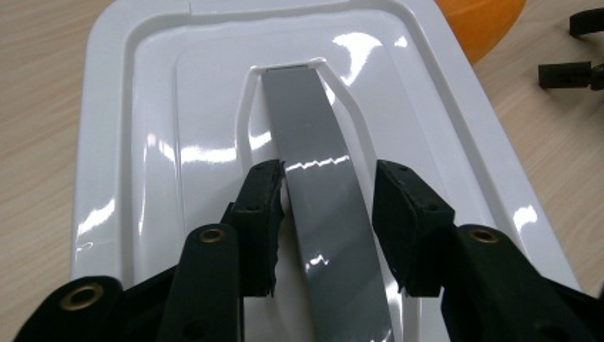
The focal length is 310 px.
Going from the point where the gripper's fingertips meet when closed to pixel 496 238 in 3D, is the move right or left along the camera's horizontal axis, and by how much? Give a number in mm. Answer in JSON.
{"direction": "right", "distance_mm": 35}

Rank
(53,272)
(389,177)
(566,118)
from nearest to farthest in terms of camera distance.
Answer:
(389,177), (53,272), (566,118)

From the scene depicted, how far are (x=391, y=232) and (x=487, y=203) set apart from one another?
0.096 m

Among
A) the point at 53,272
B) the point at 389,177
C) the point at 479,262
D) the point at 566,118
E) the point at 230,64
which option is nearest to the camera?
the point at 479,262

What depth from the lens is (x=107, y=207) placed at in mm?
118

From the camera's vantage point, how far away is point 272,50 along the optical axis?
7.34 inches

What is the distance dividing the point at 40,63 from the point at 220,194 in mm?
263

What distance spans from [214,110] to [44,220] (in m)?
0.172

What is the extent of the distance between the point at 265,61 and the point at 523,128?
0.266 metres

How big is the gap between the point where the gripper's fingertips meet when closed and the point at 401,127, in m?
0.082

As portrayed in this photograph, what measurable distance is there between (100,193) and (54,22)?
0.926 feet

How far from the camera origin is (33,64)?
0.912 ft

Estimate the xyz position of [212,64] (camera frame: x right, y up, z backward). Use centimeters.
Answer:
(-5.2, 6.2, -18.1)

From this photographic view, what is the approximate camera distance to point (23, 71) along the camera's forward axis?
274 millimetres

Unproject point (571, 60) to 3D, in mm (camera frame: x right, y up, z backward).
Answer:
(298, 122, -339)

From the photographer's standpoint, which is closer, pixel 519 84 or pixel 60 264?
pixel 60 264

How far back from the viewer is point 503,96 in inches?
12.29

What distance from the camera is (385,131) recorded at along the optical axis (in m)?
0.172

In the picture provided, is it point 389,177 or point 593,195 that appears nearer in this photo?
point 389,177

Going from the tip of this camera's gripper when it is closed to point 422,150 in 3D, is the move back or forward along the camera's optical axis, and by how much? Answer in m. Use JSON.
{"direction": "forward", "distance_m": 0.056}

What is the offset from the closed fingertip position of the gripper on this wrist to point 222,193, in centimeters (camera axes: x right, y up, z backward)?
(-4.7, -0.3, -3.4)

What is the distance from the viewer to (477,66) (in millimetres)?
324

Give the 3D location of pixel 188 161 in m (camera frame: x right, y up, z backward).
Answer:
(-0.057, 0.005, -0.156)

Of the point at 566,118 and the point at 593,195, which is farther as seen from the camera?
the point at 566,118

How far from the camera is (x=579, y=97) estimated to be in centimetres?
31.9

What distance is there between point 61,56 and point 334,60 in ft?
0.864

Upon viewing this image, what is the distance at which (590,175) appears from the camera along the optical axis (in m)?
0.286
